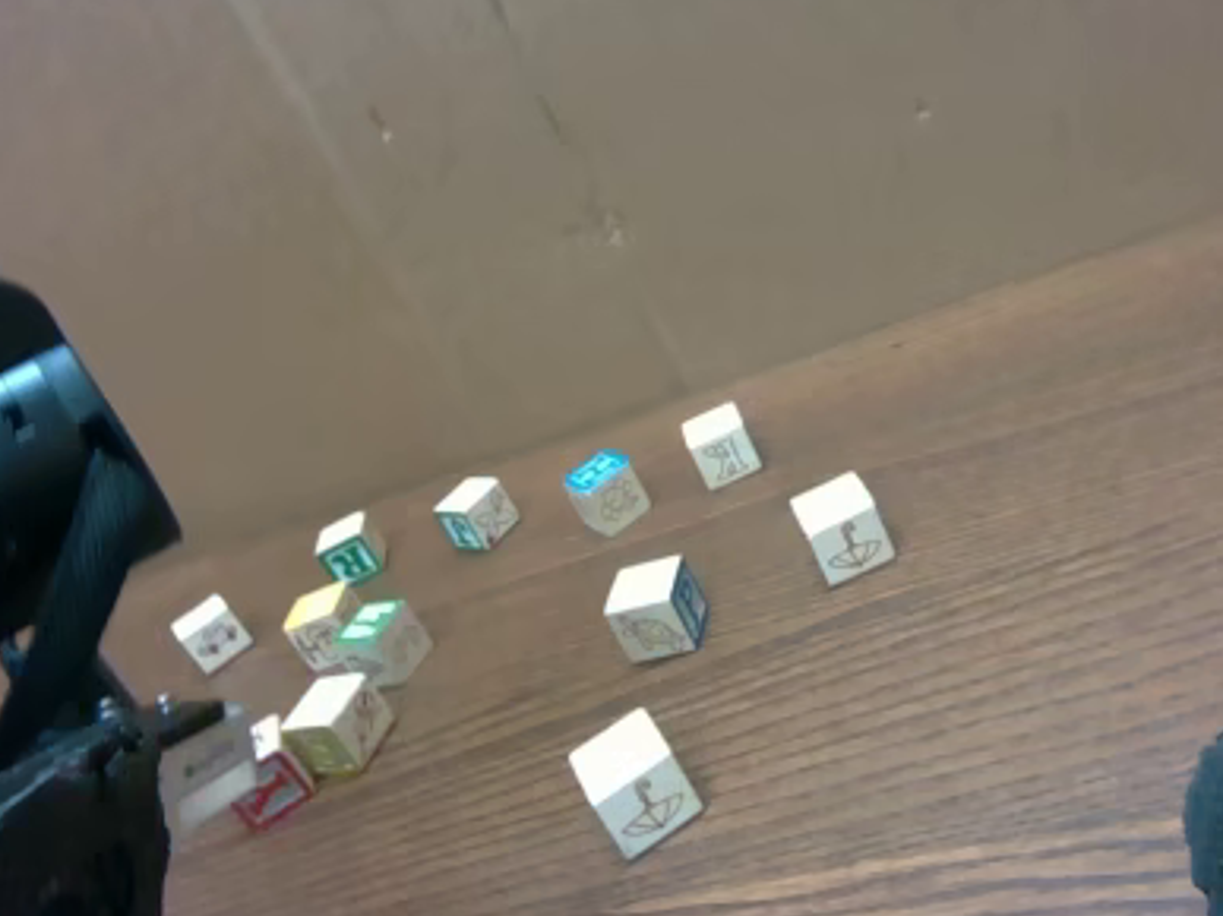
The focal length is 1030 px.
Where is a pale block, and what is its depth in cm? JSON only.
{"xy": [643, 800], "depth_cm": 33.3}
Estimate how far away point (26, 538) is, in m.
0.194
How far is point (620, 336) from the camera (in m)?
0.644
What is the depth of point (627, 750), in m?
0.342
